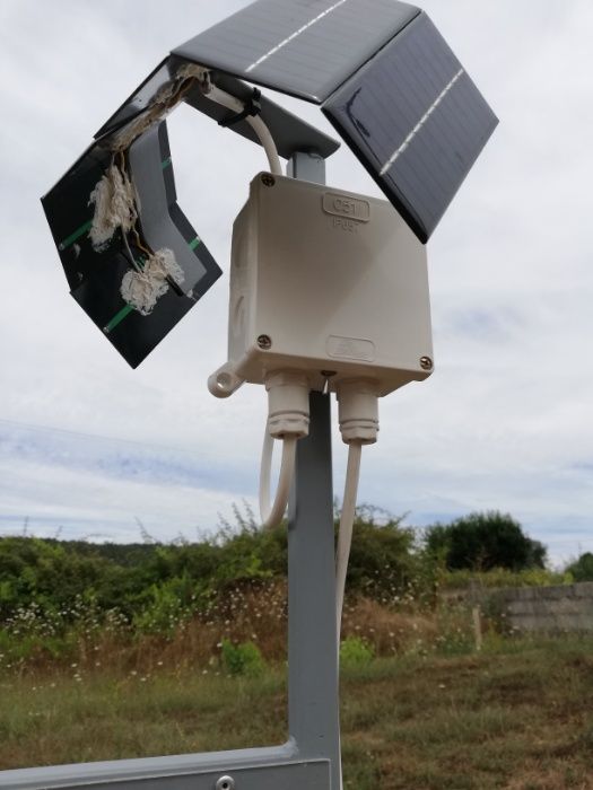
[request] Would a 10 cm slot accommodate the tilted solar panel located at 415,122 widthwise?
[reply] Yes.
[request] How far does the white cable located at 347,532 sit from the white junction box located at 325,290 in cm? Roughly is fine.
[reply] 14
